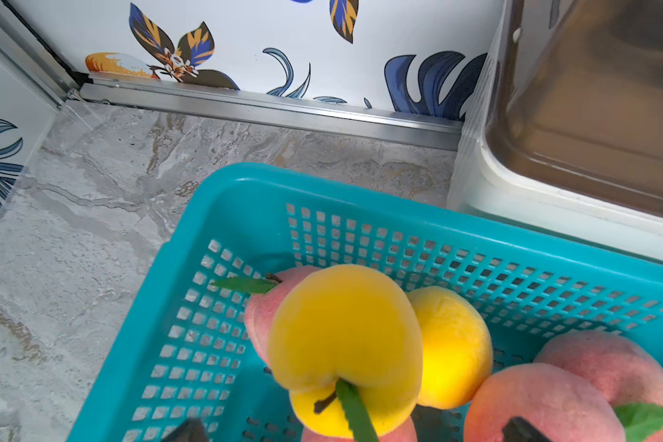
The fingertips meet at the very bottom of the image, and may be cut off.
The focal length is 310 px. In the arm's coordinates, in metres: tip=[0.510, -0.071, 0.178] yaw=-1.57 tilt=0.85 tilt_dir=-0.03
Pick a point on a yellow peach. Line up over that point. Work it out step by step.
Yellow peach: at (345, 349)
Where the gripper would land: (353, 427)
Gap right in the picture ≈ -0.004 m
Gap up in the picture ≈ 0.028 m
Picture right, in the arm's axes = (cos(yaw), sin(yaw)) = (cos(-1.57), sin(-1.57)) = (0.001, -1.000)
Picture up, in the arm's axes = (-sin(yaw), cos(yaw)) = (1.000, 0.001)
Move = gap right * picture right + gap up * picture up = -0.004 * (0.001, -1.000) + 0.028 * (1.000, 0.001) = (0.028, 0.004) m
New position = tip + move = (0.510, -0.071) + (0.028, 0.004) = (0.538, -0.067) m
Length of the move = sqrt(0.028^2 + 0.004^2) = 0.028 m
Already lined up (within 0.02 m)? 0.028 >= 0.02, so no
